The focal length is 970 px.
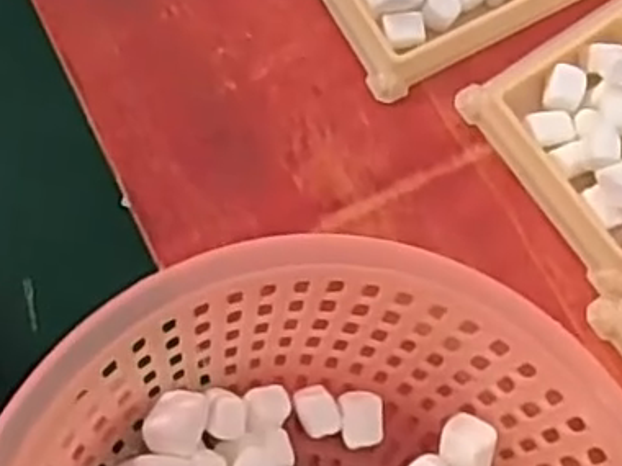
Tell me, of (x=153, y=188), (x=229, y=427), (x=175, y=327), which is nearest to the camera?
(x=175, y=327)

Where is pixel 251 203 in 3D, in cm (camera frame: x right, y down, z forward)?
(-1.9, -1.0, 31.6)

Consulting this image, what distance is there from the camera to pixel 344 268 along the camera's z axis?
0.25m

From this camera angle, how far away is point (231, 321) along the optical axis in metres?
0.26

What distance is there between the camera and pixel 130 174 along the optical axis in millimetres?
311

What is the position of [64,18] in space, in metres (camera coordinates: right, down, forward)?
(-0.084, -0.073, 0.323)

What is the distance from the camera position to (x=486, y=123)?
0.33m

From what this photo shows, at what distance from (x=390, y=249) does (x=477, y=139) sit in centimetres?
9.0

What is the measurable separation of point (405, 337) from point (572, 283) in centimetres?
7.5

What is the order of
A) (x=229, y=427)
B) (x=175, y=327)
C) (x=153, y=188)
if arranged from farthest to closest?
(x=153, y=188)
(x=229, y=427)
(x=175, y=327)

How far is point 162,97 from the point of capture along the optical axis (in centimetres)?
32.0

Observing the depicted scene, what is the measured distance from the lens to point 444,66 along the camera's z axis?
0.33m

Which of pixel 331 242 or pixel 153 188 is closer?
pixel 331 242

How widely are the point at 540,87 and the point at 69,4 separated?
0.16 meters

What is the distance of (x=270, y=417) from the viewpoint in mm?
284

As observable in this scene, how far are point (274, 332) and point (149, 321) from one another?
47mm

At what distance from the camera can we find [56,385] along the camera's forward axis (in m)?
0.23

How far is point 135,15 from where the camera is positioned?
32.6 cm

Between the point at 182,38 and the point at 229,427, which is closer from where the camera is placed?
the point at 229,427

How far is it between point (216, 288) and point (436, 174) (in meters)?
0.11

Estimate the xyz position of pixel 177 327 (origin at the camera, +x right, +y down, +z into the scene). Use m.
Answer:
(-0.034, 0.024, 0.250)

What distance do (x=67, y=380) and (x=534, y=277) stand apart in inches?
6.18

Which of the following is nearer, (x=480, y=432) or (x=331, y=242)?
(x=331, y=242)
